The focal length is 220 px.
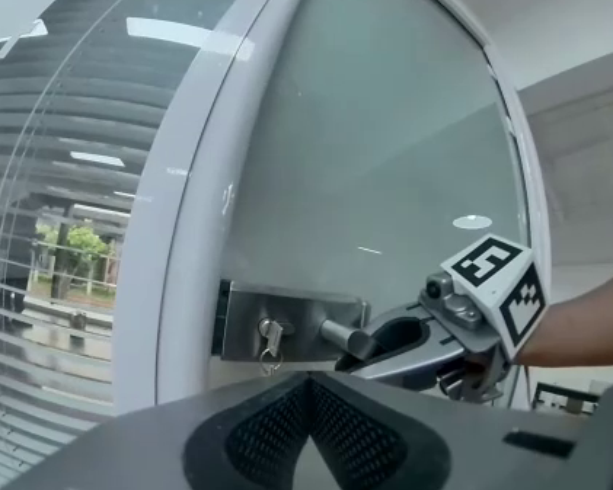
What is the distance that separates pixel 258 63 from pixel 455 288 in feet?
0.925

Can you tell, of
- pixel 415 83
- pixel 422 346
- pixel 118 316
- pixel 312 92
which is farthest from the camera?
pixel 415 83

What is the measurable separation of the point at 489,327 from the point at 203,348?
8.88 inches

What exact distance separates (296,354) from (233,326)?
2.76 inches

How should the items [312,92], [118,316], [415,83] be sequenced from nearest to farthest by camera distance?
[118,316]
[312,92]
[415,83]

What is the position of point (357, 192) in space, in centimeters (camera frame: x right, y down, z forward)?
(6.4, -6.7, 27.3)

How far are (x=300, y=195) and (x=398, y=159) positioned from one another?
186mm

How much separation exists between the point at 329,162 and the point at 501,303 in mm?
225

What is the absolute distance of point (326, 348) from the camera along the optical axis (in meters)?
0.220

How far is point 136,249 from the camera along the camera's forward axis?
0.127m

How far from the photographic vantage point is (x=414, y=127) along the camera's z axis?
348mm

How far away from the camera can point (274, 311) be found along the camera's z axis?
19.9 cm

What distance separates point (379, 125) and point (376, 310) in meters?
0.271

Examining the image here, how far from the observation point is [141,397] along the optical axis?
0.115 m

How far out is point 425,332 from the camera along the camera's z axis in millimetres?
167

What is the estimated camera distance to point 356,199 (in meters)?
0.271

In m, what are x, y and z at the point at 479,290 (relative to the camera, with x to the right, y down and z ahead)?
(0.132, 0.033, 0.140)

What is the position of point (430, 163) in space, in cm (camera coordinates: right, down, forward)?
(22.2, -14.9, 35.7)

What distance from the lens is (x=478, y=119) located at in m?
0.517

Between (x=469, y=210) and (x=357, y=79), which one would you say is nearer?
(x=357, y=79)

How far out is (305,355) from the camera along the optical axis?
0.209 metres

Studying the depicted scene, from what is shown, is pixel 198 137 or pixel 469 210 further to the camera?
pixel 469 210
